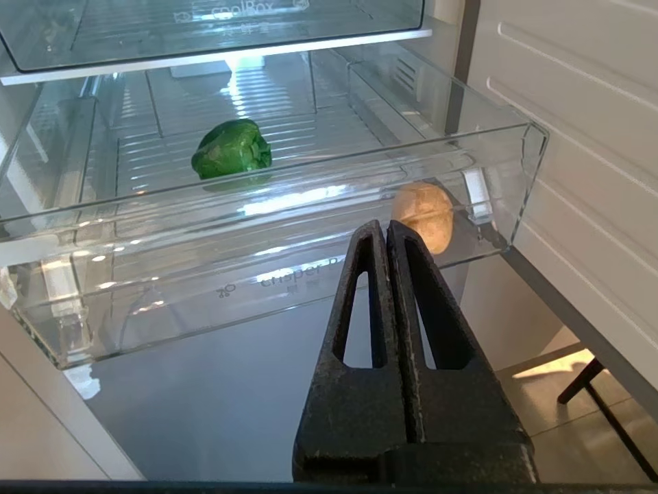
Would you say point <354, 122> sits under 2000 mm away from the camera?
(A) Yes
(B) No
(A) Yes
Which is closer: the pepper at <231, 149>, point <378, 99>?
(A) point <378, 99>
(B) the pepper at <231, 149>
(B) the pepper at <231, 149>
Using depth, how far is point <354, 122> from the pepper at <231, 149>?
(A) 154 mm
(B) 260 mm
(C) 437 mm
(B) 260 mm
